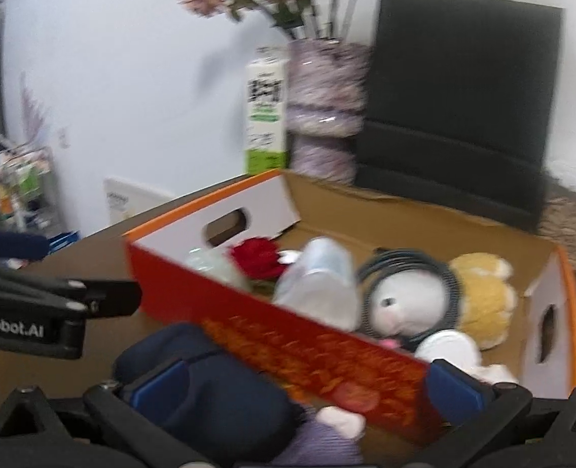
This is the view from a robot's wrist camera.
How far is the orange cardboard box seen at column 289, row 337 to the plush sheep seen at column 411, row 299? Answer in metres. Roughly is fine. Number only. 0.11
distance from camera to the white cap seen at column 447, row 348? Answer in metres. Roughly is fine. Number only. 0.21
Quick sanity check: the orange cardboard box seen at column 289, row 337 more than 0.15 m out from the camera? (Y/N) Y
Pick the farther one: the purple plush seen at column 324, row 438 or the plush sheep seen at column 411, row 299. plush sheep
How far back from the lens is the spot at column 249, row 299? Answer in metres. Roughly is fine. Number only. 0.22
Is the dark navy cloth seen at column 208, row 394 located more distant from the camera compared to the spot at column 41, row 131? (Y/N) N
